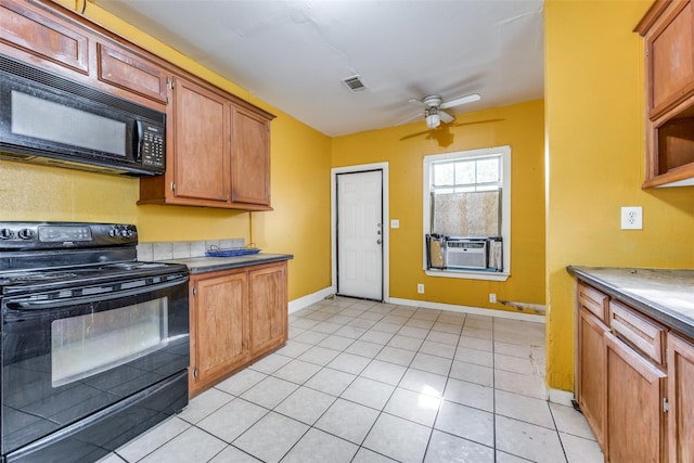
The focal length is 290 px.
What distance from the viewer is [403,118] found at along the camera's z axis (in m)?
3.95

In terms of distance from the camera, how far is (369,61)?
2.60m

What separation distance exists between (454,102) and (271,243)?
260 cm

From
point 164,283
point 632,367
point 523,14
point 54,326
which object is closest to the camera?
point 632,367

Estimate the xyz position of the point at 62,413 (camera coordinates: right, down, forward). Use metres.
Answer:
(-1.28, 0.82, 1.29)

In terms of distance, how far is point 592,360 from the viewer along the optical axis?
150cm

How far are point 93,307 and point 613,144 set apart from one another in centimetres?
298

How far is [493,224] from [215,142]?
10.8ft

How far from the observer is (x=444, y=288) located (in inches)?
154

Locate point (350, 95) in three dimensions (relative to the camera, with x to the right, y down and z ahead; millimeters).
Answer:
(43, -1553, 3270)

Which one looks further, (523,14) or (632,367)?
(523,14)

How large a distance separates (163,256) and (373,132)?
330cm

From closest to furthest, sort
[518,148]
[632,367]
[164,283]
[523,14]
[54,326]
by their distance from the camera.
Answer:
[632,367]
[54,326]
[164,283]
[523,14]
[518,148]

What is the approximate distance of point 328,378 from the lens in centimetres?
216

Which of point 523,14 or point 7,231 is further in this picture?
point 523,14

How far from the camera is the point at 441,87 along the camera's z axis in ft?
10.1

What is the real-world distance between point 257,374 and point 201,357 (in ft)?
1.61

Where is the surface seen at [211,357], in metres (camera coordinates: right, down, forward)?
(-0.96, 0.89, 2.02)

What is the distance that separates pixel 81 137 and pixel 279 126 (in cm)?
230

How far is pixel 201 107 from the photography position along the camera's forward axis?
7.36 feet

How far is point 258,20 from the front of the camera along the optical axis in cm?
207

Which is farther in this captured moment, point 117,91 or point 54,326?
point 117,91

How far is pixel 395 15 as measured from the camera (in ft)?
6.72
